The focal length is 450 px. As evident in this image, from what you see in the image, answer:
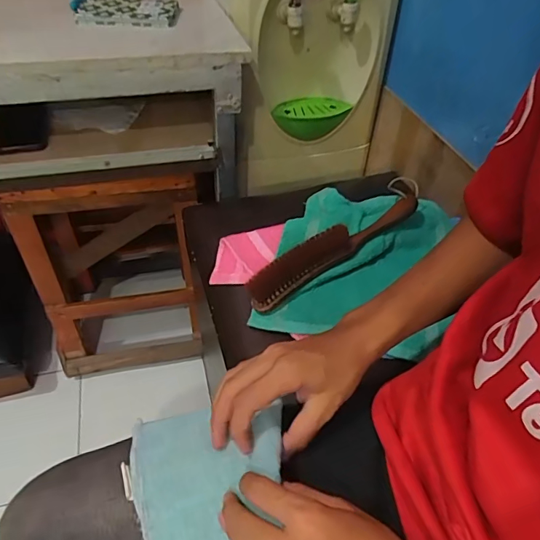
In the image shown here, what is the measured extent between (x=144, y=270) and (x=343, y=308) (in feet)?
3.154

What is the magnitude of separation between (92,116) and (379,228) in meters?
0.545

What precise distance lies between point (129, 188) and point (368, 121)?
51.8cm

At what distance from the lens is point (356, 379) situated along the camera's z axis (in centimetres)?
36.7

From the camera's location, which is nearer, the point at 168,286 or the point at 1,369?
the point at 1,369

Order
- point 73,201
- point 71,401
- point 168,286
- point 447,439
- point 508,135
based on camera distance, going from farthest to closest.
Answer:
point 168,286 → point 71,401 → point 73,201 → point 508,135 → point 447,439

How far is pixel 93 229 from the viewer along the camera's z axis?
1.220 meters

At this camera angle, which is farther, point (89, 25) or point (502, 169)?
point (89, 25)

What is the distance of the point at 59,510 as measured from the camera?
1.259ft

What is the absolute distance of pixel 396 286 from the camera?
1.346ft

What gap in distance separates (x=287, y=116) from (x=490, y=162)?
1.938ft

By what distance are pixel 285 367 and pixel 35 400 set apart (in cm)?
95.5

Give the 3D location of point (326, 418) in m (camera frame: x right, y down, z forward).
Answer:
(0.045, 0.119, 0.362)

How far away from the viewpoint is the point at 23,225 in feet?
2.727

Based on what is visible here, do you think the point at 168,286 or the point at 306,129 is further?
the point at 168,286

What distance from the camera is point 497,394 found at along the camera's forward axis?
269 mm

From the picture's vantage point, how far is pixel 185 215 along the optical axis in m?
0.739

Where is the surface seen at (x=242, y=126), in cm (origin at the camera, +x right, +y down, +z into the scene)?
(-5.5, -29.0, 91.1)

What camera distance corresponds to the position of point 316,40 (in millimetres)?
903

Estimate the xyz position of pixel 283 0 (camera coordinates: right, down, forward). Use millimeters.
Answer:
(23, -469, 784)

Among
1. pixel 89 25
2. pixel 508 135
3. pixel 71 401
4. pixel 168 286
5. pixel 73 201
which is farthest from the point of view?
pixel 168 286

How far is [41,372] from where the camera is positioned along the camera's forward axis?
44.40 inches

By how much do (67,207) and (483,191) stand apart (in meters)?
0.715
